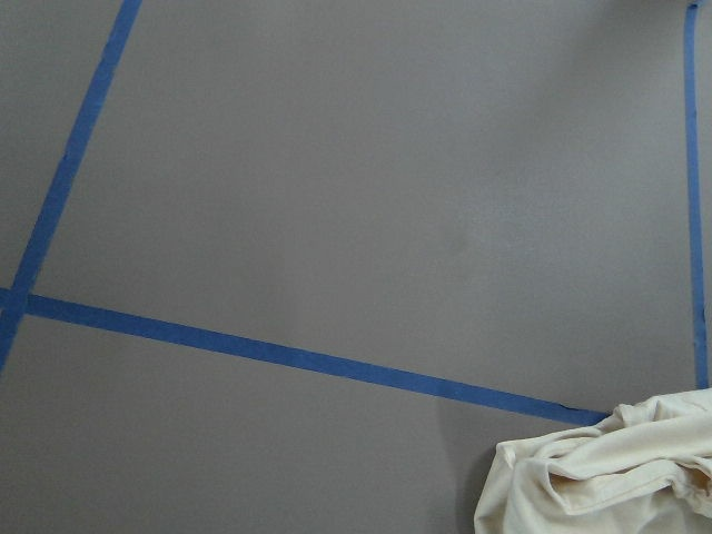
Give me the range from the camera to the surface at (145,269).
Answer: about 266 millimeters
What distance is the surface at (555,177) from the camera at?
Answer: about 345 millimeters
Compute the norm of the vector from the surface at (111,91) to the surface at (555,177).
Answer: about 277 millimeters
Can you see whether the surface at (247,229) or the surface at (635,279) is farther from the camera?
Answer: the surface at (635,279)
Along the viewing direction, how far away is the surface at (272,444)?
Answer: about 260 millimeters
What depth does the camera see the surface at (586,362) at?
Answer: about 315 millimeters
